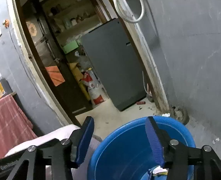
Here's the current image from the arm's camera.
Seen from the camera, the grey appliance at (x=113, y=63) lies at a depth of forty-two inches.
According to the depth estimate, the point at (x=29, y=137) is twenty-four inches from the camera.
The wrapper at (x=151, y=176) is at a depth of fourteen inches.
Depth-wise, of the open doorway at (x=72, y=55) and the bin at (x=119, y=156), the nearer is the bin.
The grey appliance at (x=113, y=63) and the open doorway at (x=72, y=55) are thirty-four inches apart.
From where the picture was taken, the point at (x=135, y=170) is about fifteen inches away.
